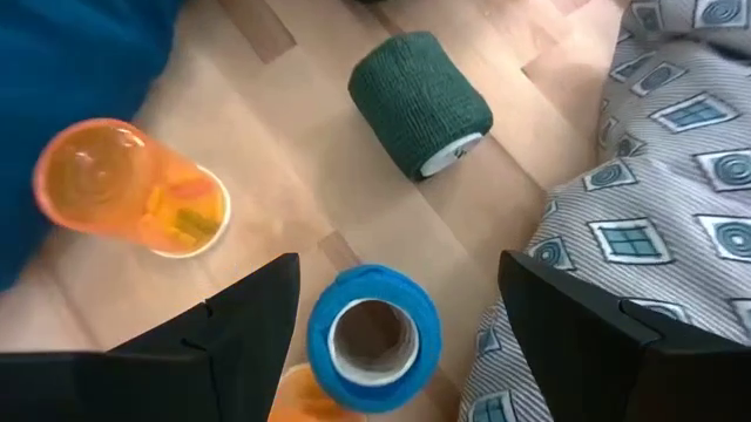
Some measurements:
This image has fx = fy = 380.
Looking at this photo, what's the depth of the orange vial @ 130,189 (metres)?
0.136m
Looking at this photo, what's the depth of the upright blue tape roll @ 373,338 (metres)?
0.177m
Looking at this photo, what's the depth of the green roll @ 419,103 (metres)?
0.156m
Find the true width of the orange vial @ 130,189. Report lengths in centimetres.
4.1cm
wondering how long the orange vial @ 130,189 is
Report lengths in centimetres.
7.4cm
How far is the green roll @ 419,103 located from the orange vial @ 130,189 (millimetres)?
114mm
